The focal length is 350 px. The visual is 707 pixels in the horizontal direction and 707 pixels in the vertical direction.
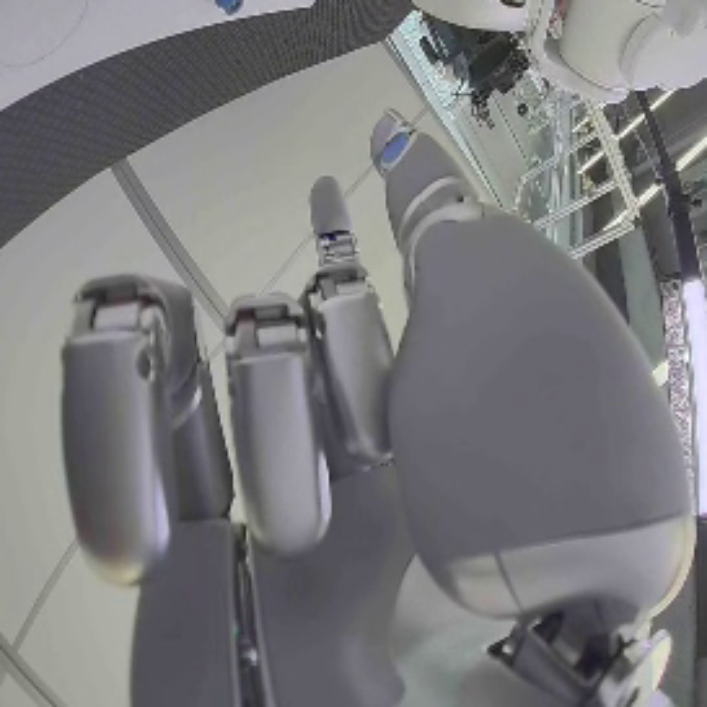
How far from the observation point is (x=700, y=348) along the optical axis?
16.75 inches

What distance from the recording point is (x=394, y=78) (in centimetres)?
123.9

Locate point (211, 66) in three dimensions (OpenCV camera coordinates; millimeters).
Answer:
(-165, -232, 309)

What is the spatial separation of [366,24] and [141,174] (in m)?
0.58

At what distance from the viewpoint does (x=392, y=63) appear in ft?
4.02

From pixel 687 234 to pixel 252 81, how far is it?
822 millimetres

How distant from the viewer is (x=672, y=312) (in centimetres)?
48.1

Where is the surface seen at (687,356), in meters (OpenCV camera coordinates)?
(0.590, 0.040, 0.446)

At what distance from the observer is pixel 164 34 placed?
0.700 ft

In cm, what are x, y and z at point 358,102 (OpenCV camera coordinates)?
(-0.4, -72.1, 113.2)

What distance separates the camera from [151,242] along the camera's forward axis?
0.74 m

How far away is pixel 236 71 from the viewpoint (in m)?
0.36

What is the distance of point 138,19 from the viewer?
17.9 centimetres

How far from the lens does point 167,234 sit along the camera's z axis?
0.77 m
